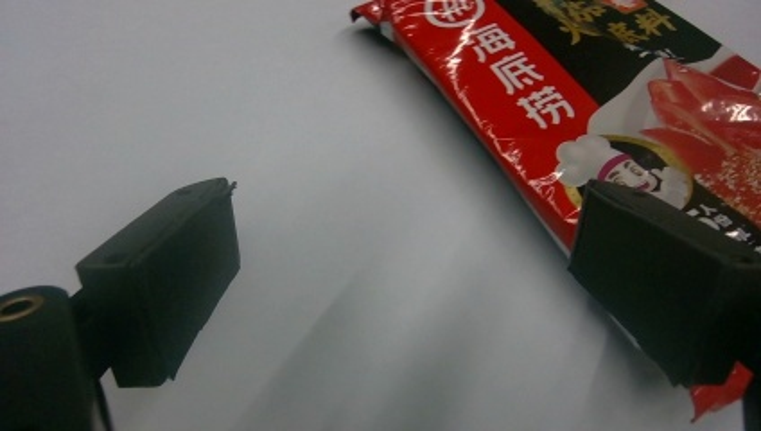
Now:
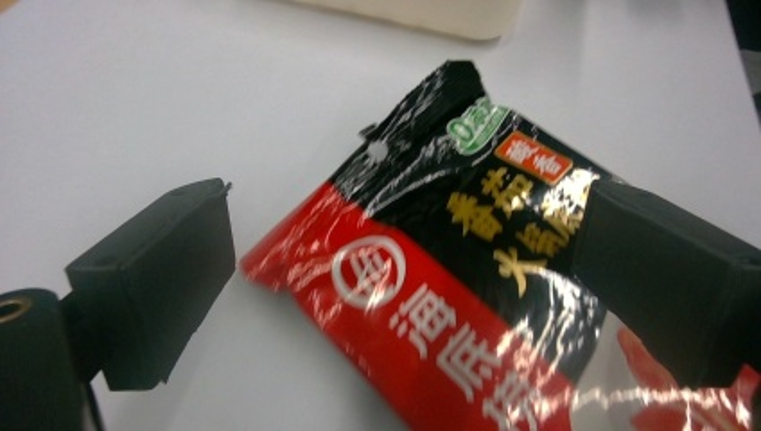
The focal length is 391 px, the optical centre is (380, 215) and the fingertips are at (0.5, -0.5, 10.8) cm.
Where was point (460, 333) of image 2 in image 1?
[515, 55]
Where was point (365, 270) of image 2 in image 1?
[451, 7]
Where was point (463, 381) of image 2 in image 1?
[508, 82]
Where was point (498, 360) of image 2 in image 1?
[540, 77]
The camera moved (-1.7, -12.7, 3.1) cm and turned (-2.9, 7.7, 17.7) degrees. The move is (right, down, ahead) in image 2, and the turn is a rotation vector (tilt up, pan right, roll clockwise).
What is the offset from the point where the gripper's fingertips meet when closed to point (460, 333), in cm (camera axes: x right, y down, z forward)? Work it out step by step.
Match in image 1: (515, 55)
Lens distortion: small
Without the rotation = (515, 55) rotated by (2.9, -7.7, -17.7) degrees = (405, 11)
Parallax in y = 11 − 333 = -322 px
Pixels from centre = 11 − 215 = -204 px
Depth = (focal length × move down − pixels from centre × move ahead) ÷ parallax = (391 × (-12.7) − (-204) × 3.1) ÷ (-322) = (-4965.7 − (-632.4)) ÷ (-322) = -4333.3 ÷ (-322) = 13.5 cm
Right of the camera = (x − centre x) × depth ÷ focal length = (460 − 380) × 13.5 ÷ 391 = 2.8 cm
Down from the camera = (y − centre y) × depth ÷ focal length = (333 − 215) × 13.5 ÷ 391 = 4.1 cm
From the fingertips = (right, down, depth) − fingertips = (2.8, 4.1, 13.5) − (0.5, -0.5, 10.8) = (2.3, 4.6, 2.7) cm
Between the fingers? no
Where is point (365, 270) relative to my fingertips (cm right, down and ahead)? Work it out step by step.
Match in image 1: (451, 7)
Lens distortion: small
Without the rotation = (451, 7) rotated by (2.9, -7.7, -17.7) degrees = (329, -22)
Parallax in y = -22 − 270 = -292 px
Pixels from centre = -22 − 215 = -237 px
Depth = (focal length × move down − pixels from centre × move ahead) ÷ parallax = (391 × (-12.7) − (-237) × 3.1) ÷ (-292) = (-4965.7 − (-734.7)) ÷ (-292) = -4231 ÷ (-292) = 14.5 cm
Right of the camera = (x − centre x) × depth ÷ focal length = (365 − 380) × 14.5 ÷ 391 = -0.6 cm
Down from the camera = (y − centre y) × depth ÷ focal length = (270 − 215) × 14.5 ÷ 391 = 2.0 cm
From the fingertips = (right, down, depth) − fingertips = (-0.6, 2.0, 14.5) − (0.5, -0.5, 10.8) = (-1.1, 2.5, 3.7) cm
Between the fingers? no
